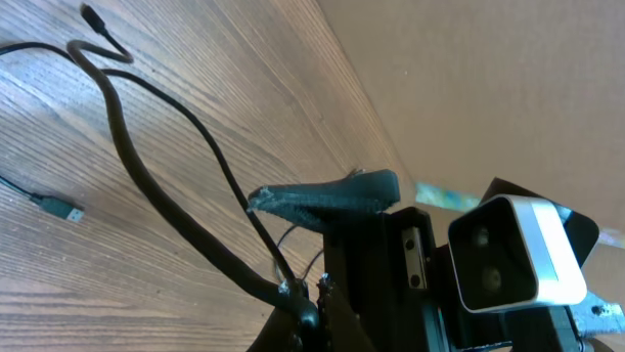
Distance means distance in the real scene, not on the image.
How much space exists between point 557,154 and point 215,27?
2.146ft

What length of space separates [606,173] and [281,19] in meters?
0.662

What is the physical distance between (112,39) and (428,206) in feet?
3.127

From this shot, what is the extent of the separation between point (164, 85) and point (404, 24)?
1.237 ft

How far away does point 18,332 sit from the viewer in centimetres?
33.6

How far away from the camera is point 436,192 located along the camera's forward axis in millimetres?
1044

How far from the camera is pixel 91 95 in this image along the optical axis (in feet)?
1.132

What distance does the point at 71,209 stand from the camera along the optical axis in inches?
13.72

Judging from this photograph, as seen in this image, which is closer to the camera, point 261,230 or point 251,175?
point 251,175

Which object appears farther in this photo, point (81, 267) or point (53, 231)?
point (81, 267)

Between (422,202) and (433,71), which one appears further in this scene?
(422,202)

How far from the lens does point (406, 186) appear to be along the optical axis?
3.306 feet

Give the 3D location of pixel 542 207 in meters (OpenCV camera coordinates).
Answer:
(0.095, 0.013, 0.134)

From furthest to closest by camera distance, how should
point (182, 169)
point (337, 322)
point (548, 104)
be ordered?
point (548, 104) → point (182, 169) → point (337, 322)

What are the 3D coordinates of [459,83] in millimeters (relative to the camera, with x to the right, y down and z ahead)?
(264, -166, 590)

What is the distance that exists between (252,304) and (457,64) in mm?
545

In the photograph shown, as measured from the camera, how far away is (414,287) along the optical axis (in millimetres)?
160

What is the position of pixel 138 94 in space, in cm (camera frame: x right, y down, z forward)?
(-19.7, -9.2, 37.9)

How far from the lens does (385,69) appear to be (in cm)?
64.3

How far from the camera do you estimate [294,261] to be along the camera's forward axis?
65.4cm

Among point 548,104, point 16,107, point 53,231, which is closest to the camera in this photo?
point 16,107

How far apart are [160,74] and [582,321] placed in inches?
16.86

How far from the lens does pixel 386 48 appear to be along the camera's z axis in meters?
0.597
